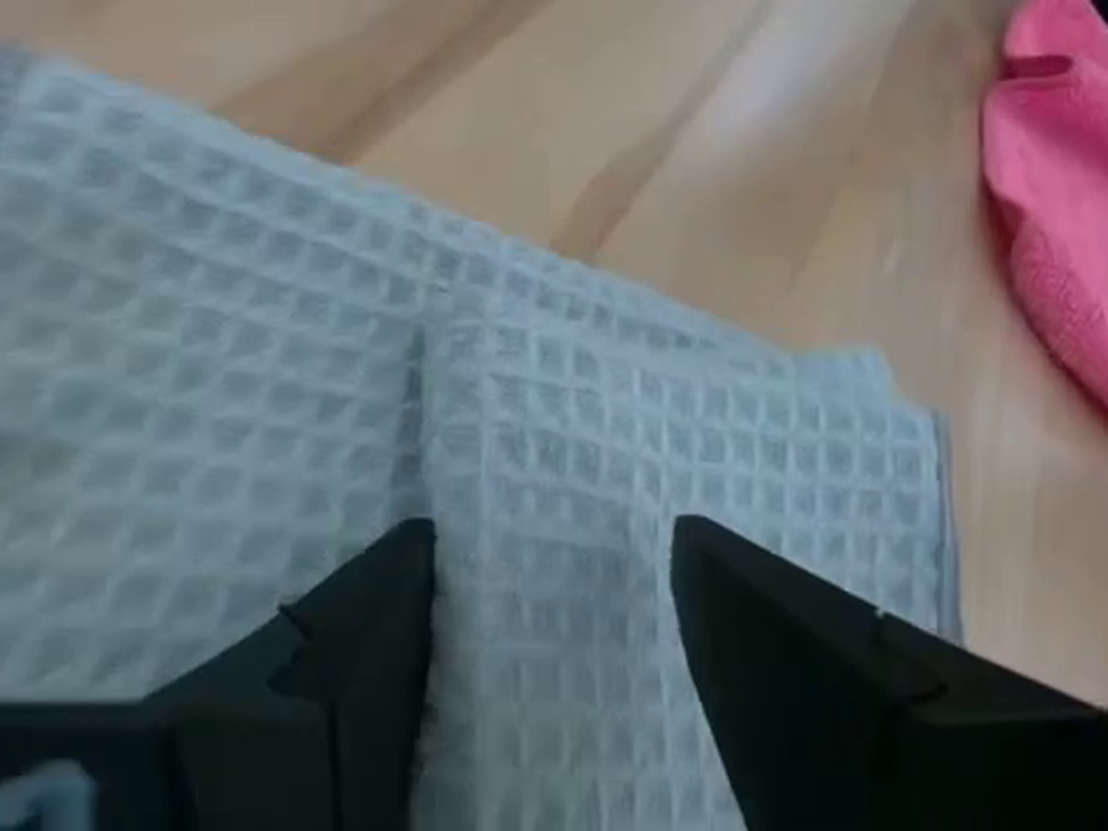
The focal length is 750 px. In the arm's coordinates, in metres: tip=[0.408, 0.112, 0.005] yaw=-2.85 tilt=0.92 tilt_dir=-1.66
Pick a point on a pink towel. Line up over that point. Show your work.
Pink towel: pixel (1099, 165)
Where the gripper would land: (543, 550)
Error right in the picture ≈ 0.271 m
Error up in the picture ≈ 0.199 m
Picture right, in the arm's axes = (cos(yaw), sin(yaw)) = (cos(-2.85), sin(-2.85)) = (-0.958, -0.287)
Picture up, in the arm's axes = (-sin(yaw), cos(yaw)) = (0.287, -0.958)
Move = error right × picture right + error up × picture up = 0.271 × (-0.958, -0.287) + 0.199 × (0.287, -0.958) = (-0.203, -0.268) m
Target = tip + move = (0.408, 0.112) + (-0.203, -0.268) = (0.205, -0.156) m
Length of the move = √((-0.203)² + (-0.268)²) = 0.336 m
Lined up already (within 0.02 m)? 0.336 ≥ 0.02, so no
